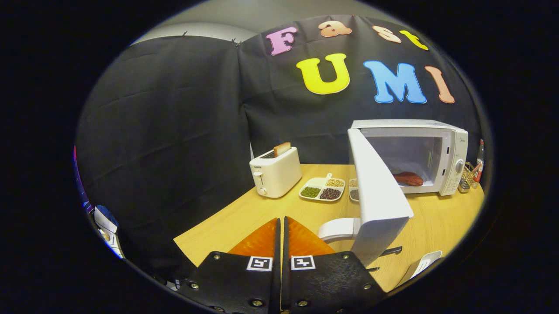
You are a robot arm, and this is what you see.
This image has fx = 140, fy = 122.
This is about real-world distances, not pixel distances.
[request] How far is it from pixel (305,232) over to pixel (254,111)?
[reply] It's about 90.5 cm.
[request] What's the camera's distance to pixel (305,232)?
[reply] About 11.1 cm from the camera.
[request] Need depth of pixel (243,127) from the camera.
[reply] Somewhere near 88.6 cm.
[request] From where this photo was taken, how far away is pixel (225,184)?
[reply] The camera is 80.5 cm from pixel (225,184).
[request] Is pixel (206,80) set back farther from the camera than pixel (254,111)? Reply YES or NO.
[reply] NO
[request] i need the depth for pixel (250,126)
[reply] It's about 91.7 cm away.
